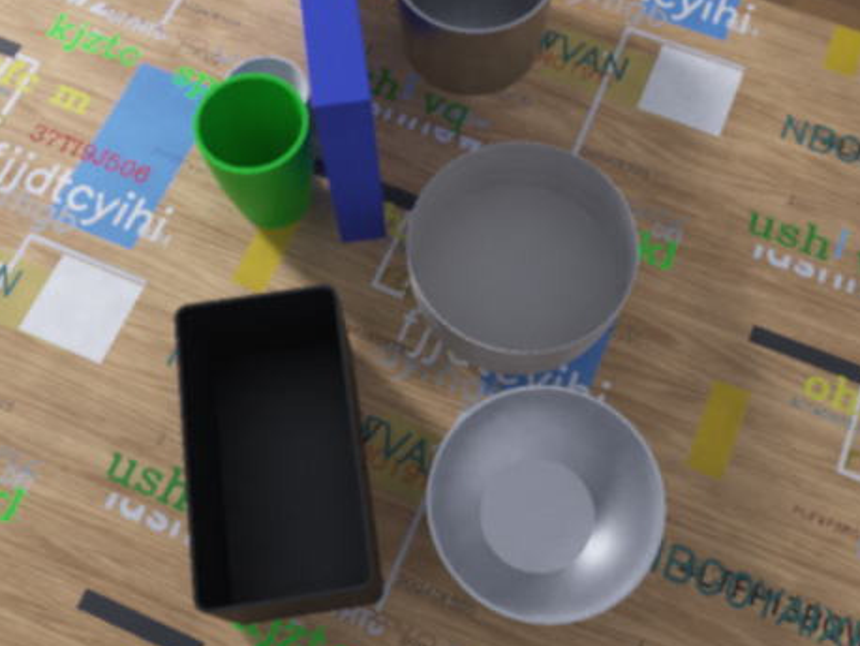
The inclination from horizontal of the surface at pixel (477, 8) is 0 degrees.
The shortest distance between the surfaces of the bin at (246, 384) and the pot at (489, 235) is 4.7 centimetres.
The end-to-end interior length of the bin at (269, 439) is 16.5 centimetres.
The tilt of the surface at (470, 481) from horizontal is 45 degrees.
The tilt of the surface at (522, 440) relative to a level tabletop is 44 degrees.
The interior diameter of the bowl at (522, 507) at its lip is 13.0 centimetres.
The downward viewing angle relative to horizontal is 70 degrees.
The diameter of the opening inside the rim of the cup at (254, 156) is 6.3 centimetres.
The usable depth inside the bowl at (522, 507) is 5.1 centimetres.
